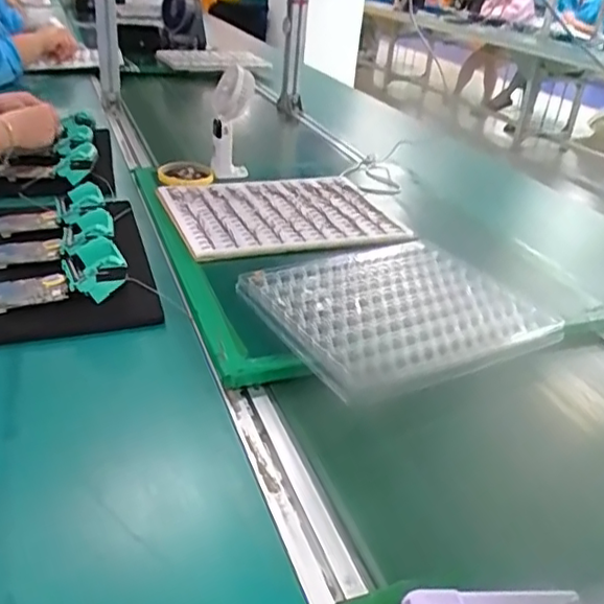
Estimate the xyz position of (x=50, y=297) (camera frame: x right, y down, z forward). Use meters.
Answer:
(-0.276, -0.005, 0.674)

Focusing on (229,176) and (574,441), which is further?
(229,176)

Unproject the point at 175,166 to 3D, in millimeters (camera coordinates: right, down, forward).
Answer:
(-239, -255, 1155)

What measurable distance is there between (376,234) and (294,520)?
0.524 meters

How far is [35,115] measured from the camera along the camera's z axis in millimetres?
1261

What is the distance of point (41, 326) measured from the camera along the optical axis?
66.1 cm

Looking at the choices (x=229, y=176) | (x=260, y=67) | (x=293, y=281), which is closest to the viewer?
(x=293, y=281)

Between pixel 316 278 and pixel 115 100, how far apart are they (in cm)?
151.1

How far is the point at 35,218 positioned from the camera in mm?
899

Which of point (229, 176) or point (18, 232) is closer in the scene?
point (18, 232)

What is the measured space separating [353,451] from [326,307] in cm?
17.5

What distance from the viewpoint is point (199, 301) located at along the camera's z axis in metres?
0.705

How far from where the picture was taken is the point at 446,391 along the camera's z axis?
1.927 ft

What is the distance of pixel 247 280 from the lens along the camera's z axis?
2.334 feet

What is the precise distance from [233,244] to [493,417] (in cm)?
41.7

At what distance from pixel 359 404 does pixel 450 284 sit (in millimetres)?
256

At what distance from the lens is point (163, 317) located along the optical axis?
0.688 meters

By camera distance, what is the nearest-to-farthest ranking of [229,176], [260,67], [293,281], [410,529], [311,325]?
[410,529], [311,325], [293,281], [229,176], [260,67]

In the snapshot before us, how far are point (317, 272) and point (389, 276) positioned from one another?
88 mm

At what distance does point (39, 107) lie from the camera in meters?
1.234

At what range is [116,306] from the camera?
0.690 m

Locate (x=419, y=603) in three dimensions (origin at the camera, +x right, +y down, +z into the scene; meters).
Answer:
(0.070, 0.181, 0.368)

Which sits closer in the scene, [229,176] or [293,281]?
[293,281]
